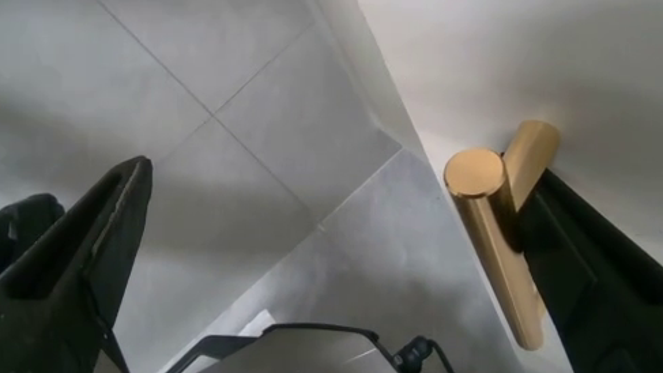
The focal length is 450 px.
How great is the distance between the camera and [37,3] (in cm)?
44.3

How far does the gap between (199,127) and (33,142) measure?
21.5 centimetres

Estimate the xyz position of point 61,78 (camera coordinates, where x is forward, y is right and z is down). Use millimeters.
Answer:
(503, -323, -130)

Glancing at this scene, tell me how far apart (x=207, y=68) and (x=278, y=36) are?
107 mm

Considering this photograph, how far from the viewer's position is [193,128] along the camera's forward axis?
63.5 cm

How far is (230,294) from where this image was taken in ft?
3.02

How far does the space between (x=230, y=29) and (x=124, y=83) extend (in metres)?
0.15

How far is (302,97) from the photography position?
699mm

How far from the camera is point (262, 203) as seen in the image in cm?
80.1

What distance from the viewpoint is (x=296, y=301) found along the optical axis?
2.797ft

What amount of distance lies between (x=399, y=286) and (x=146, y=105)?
0.48 metres

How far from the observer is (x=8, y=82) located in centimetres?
47.9

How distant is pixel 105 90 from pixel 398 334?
0.56m

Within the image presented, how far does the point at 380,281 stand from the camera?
0.77m

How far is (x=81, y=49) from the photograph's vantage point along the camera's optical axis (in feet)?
1.61

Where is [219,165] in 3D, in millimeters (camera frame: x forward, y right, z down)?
(700, -179, -34)

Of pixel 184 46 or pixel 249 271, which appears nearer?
pixel 184 46

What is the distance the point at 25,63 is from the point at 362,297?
23.65 inches

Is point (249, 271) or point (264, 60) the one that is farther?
point (249, 271)

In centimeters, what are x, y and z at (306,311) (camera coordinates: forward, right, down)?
(83.0, -4.8, 23.0)
